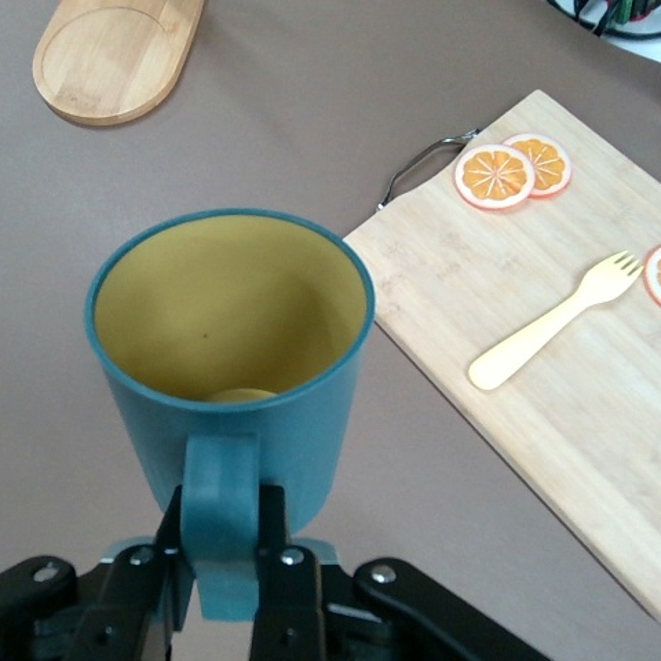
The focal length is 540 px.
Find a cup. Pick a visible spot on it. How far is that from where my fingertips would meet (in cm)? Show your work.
Where the fingertips would meet: pixel (228, 538), depth ≈ 16.4 cm
Cup: pixel (232, 316), depth ≈ 19.9 cm
Forward = object depth - fingertip depth = 19.9 - 16.4 = 3.5 cm
Right of the fingertips ≈ -0.1 cm
Down from the fingertips ≈ -7.0 cm
Distance = sqrt(forward^2 + right^2 + down^2) = sqrt(3.5^2 + (-0.1)^2 + (-7.0)^2) = 7.8 cm
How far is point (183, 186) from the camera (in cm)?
45.0
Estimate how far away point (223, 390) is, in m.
0.221
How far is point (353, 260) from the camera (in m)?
0.162
